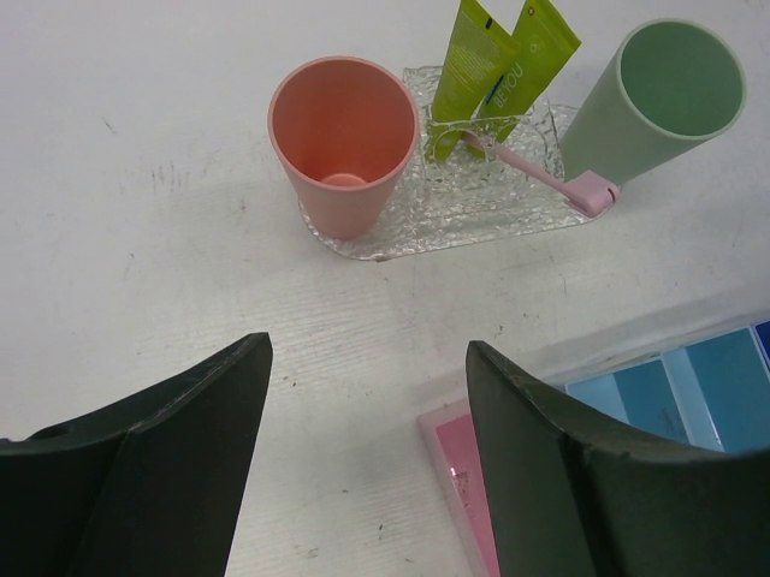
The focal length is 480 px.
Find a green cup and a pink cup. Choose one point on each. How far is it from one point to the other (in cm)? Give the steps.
Green cup: pixel (669, 93), depth ≈ 34.6 cm
Pink cup: pixel (343, 120), depth ≈ 33.3 cm
Difference across the image ≈ 24.2 cm
Depth difference = 34.6 - 33.3 = 1.3 cm
Straight-line distance = √(difference across the image² + depth difference²) = √(24.2² + 1.3²) = 24.2 cm
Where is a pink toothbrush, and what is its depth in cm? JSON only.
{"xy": [590, 192], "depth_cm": 27.8}
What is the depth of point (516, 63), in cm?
30.4
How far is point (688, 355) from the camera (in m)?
0.397
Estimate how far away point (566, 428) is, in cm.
7.9
